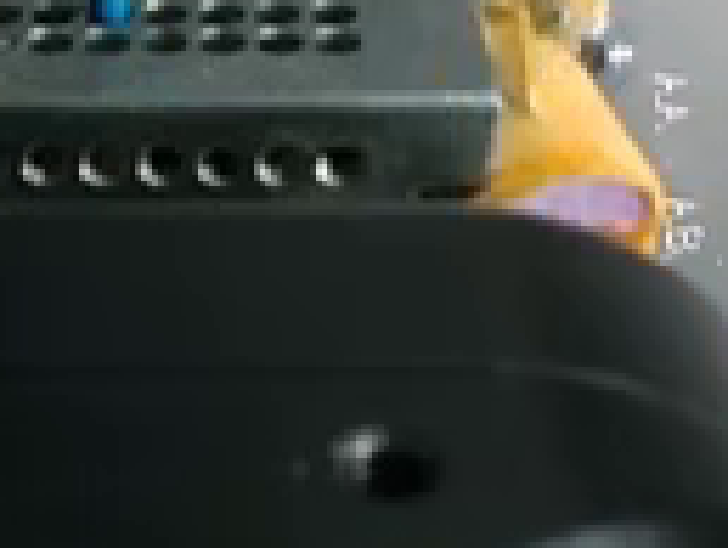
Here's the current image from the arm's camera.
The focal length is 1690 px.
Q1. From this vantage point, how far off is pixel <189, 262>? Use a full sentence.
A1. Measured from the camera, pixel <189, 262> is 9.0 cm away.

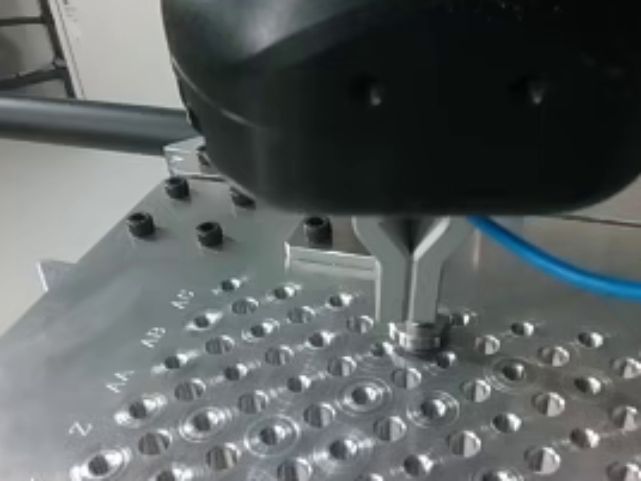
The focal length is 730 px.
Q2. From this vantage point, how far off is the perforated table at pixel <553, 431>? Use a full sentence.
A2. Measured from the camera, the perforated table at pixel <553, 431> is 19.0 cm away.

